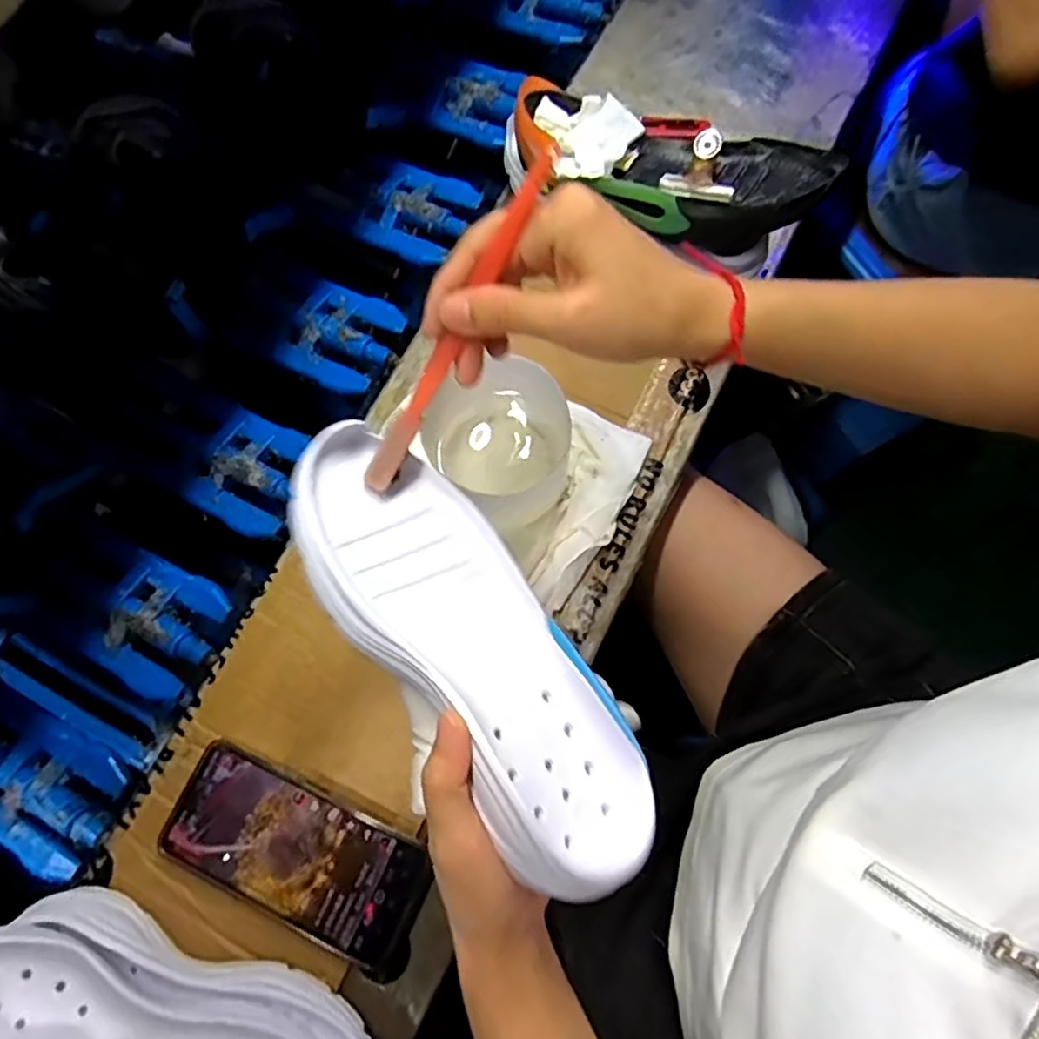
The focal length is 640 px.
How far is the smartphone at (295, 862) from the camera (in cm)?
40.5
